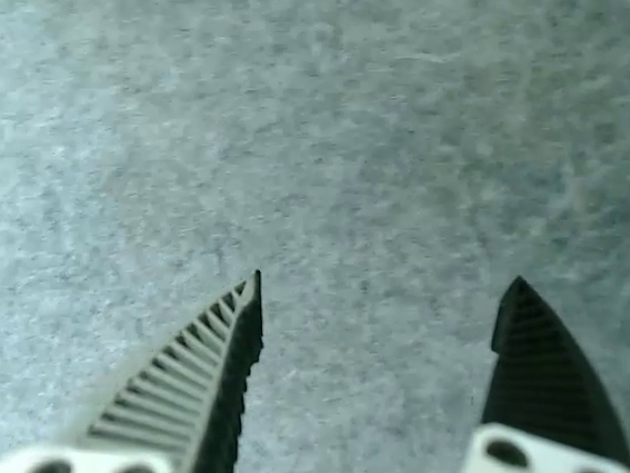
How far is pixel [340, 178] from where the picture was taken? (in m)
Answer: 0.209 metres
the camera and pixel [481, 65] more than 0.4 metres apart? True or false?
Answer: false
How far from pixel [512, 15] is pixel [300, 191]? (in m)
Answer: 0.107 metres
